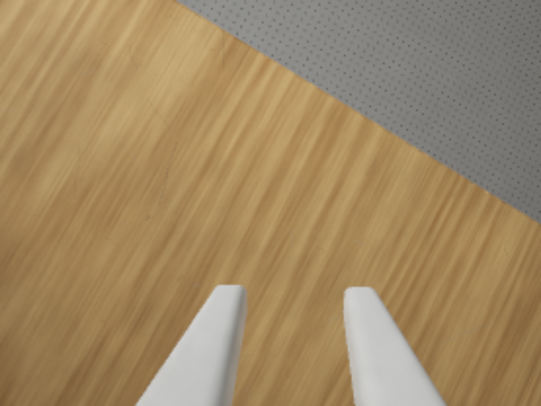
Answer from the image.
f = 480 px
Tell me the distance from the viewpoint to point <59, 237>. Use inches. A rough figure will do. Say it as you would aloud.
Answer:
Ten inches.
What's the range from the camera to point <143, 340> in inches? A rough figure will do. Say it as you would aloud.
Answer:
Ten inches.
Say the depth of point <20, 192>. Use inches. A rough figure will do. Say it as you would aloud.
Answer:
Ten inches.
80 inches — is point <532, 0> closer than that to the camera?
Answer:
Yes.
